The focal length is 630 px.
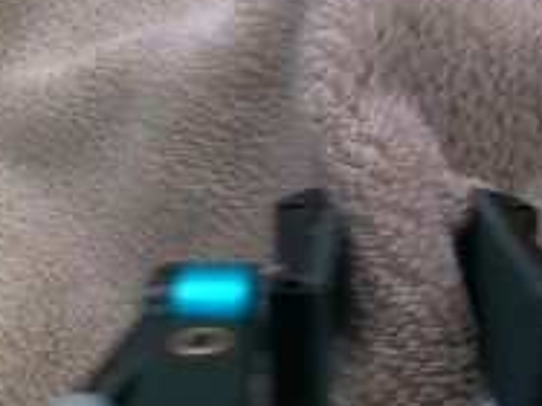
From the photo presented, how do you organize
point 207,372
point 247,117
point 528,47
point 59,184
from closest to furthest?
point 207,372 → point 528,47 → point 247,117 → point 59,184

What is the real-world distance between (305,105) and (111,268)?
0.054m

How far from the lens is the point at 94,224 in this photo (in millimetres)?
136

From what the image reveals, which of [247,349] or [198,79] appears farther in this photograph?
[198,79]

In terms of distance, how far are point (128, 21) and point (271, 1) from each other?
53 millimetres

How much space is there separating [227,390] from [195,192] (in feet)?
0.215

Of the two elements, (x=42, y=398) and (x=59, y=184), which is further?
(x=59, y=184)

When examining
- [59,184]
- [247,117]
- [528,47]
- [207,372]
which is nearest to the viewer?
[207,372]

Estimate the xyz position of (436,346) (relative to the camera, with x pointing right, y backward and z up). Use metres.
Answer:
(0.024, -0.088, -0.021)

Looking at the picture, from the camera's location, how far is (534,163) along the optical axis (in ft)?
0.366

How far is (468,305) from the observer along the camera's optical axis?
9.0 centimetres

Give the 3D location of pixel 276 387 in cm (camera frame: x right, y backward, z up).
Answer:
(0.1, -7.6, -2.2)

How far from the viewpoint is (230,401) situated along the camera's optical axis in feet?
0.204

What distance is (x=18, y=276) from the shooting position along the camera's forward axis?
0.132 metres

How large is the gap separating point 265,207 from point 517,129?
48 millimetres

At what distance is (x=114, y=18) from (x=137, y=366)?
4.86 inches

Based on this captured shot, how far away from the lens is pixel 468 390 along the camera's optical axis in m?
0.090

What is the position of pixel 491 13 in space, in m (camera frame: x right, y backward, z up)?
(0.038, -0.104, 0.032)

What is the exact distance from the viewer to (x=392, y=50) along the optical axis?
10.4cm

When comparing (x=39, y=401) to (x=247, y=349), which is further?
(x=39, y=401)

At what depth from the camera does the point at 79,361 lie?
0.119m

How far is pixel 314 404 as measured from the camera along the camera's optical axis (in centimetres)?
7.6

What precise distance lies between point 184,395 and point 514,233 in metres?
0.049
